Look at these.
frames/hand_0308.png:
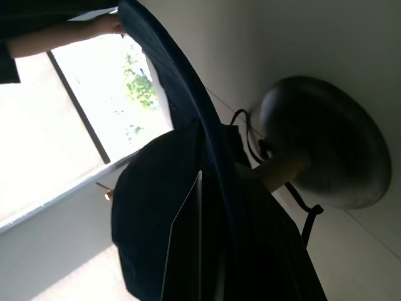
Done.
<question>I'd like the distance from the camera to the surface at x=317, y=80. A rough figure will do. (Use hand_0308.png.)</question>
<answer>about 0.21 m</answer>
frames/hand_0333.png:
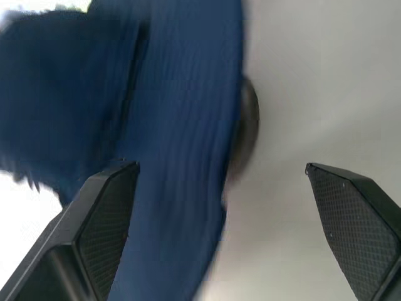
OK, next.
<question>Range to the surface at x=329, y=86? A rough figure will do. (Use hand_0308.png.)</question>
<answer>about 0.20 m</answer>
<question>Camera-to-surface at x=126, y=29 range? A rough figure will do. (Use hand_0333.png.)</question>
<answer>about 0.15 m</answer>
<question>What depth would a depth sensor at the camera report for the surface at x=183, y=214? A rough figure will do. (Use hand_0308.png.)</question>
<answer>about 0.07 m</answer>
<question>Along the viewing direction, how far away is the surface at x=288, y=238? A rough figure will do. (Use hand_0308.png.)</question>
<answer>about 0.06 m</answer>
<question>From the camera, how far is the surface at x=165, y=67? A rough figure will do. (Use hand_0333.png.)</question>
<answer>about 0.15 m</answer>
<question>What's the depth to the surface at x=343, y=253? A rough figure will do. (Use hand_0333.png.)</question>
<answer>about 0.08 m</answer>
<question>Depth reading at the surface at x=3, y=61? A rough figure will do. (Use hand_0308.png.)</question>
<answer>about 0.62 m</answer>
